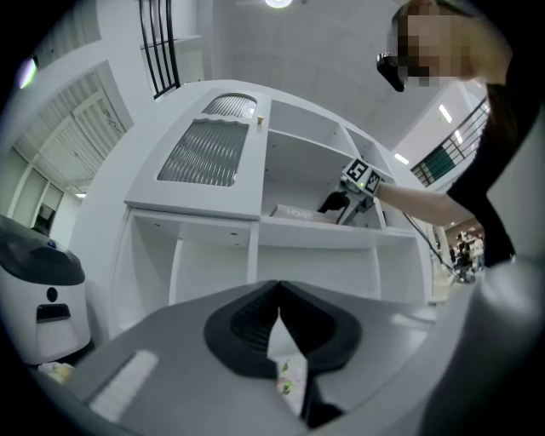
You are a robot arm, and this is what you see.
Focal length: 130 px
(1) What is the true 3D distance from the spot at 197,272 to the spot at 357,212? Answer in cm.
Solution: Between the spot at 197,272 and the spot at 357,212, the distance is 55.0 cm.
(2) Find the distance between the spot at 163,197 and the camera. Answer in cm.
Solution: Along the camera's viewing axis, the spot at 163,197 is 20.7 cm out.
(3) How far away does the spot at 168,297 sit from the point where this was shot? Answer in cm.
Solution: The distance from the camera to the spot at 168,297 is 31.3 cm.
